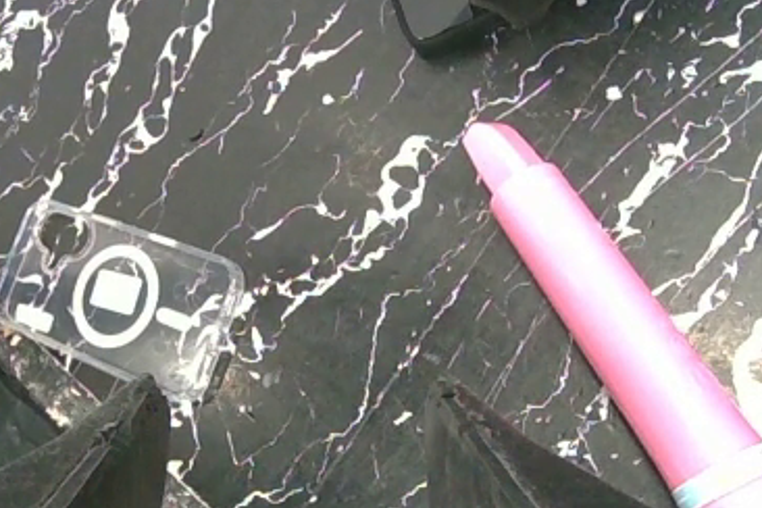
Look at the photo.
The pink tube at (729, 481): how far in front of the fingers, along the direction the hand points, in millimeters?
41
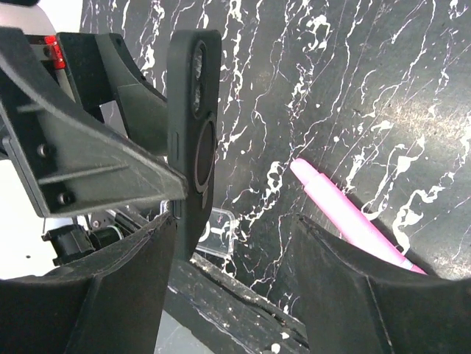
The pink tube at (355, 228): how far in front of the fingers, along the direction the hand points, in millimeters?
89
